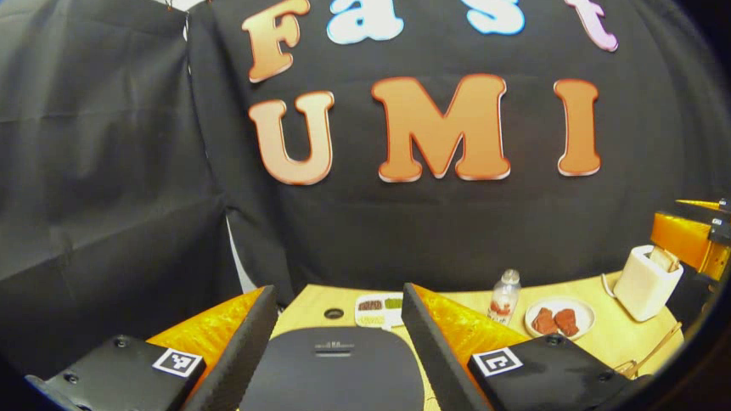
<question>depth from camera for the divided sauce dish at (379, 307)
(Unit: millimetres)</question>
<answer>719 mm</answer>
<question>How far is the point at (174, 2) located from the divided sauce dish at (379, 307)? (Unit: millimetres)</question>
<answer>1818 mm</answer>
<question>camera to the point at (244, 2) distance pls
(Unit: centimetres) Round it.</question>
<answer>71 cm</answer>
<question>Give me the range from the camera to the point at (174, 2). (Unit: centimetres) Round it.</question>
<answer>74 cm</answer>
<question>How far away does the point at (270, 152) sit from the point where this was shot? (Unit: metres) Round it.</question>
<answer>0.88 m</answer>
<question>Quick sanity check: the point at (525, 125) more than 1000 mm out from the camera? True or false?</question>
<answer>False</answer>
